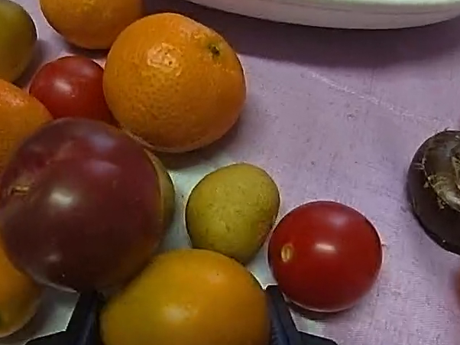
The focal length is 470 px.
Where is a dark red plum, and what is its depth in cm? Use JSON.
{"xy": [79, 216], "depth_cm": 9.0}
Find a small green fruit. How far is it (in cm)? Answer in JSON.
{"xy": [232, 210], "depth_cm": 12.3}
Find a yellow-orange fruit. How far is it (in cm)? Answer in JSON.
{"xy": [186, 327], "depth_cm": 9.4}
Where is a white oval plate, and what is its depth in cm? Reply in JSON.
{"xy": [334, 4], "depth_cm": 14.9}
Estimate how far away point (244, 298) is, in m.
0.100
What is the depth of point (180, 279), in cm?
10.0
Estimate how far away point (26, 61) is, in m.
0.177
